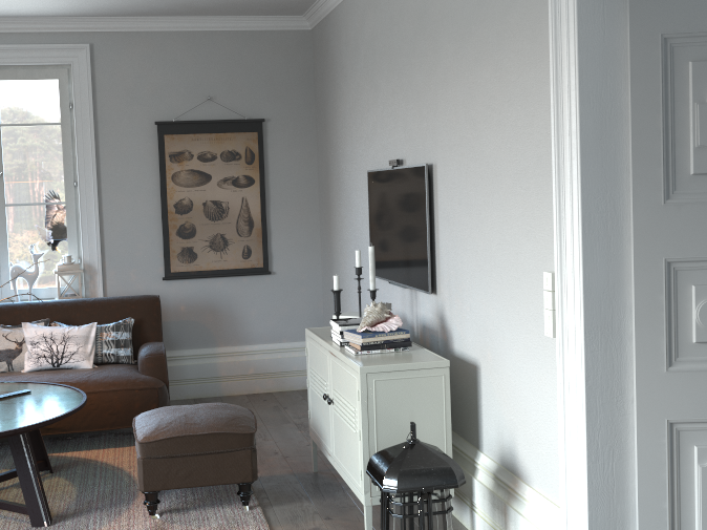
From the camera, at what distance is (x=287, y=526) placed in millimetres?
4102

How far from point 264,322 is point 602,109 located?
4279mm

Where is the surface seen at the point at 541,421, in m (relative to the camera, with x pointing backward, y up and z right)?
(-3.34, -0.55, 0.66)

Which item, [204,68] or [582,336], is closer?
[582,336]

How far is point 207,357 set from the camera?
22.2ft

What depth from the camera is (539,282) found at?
3290 mm

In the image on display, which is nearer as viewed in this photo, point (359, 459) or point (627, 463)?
point (627, 463)

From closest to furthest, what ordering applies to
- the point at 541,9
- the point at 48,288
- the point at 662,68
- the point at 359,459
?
the point at 662,68 → the point at 541,9 → the point at 359,459 → the point at 48,288

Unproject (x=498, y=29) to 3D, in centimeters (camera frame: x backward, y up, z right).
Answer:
(-350, 88, 54)

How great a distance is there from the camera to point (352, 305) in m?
6.03

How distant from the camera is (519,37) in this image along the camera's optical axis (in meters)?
3.33

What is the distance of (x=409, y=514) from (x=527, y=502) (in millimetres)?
438

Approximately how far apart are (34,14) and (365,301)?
298 cm

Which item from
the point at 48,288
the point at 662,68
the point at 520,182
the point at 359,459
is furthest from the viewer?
the point at 48,288

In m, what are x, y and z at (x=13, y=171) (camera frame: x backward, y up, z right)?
(-6.40, 0.66, -2.39)

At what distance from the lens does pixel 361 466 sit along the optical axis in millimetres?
3800

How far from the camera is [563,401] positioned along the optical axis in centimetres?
308

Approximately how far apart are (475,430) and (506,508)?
46 centimetres

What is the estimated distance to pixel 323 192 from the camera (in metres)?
6.71

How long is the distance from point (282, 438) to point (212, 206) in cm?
192

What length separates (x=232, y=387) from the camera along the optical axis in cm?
680

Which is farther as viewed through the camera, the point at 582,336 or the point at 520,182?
the point at 520,182

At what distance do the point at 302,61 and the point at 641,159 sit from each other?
4225 millimetres
